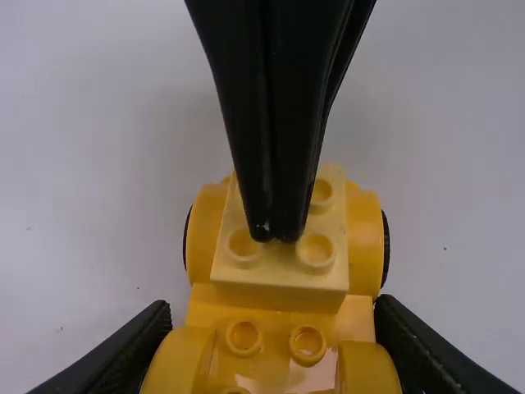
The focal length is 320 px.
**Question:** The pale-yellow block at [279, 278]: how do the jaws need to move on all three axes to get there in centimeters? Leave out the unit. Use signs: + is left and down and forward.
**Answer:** (-0.2, -2.5, -1.3)

